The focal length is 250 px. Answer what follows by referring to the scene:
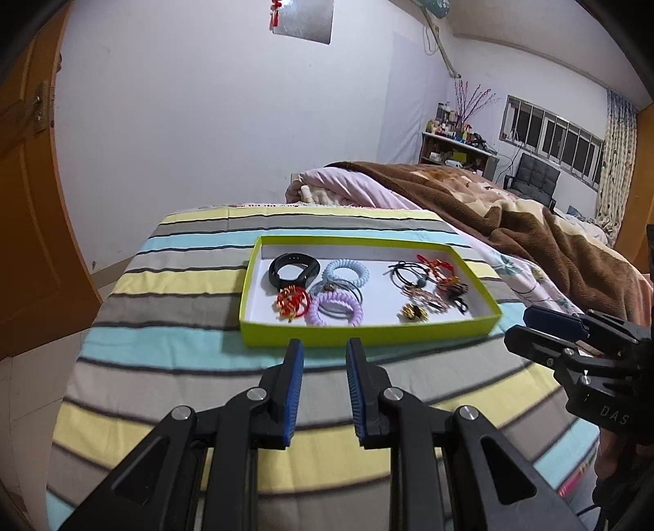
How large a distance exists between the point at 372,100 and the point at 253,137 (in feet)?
3.12

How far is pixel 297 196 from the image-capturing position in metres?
0.78

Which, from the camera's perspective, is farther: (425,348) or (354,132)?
(354,132)

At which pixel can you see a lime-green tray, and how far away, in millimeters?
(367, 333), 211 millimeters

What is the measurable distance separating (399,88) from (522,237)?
67.28 inches

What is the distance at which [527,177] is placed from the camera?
5.296 ft

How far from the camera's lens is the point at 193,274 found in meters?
0.28

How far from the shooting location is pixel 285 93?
1065 mm

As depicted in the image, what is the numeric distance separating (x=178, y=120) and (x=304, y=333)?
1.18 m

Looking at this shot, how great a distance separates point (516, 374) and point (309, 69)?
1.56 metres

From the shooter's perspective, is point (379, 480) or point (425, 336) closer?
point (379, 480)

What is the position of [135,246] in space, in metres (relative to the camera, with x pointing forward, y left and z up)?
(0.998, 0.948, 0.175)

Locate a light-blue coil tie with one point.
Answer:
[346,271]

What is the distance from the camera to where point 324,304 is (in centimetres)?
26.0

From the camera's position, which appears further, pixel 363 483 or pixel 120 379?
pixel 120 379

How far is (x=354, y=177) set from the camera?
27.14 inches

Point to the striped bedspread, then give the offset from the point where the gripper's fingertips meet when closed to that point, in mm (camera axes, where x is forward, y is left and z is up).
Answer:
(171, 351), offset (63, 139, -30)

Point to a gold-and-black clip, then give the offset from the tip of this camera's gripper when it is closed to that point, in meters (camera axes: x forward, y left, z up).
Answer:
(413, 313), offset (0.120, -0.094, 0.001)

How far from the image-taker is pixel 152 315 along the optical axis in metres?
0.22

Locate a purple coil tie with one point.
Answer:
[335,309]

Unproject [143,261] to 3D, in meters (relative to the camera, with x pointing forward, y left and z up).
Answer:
(0.293, 0.258, 0.028)

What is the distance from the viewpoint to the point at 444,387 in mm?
194

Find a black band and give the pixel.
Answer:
(294, 270)
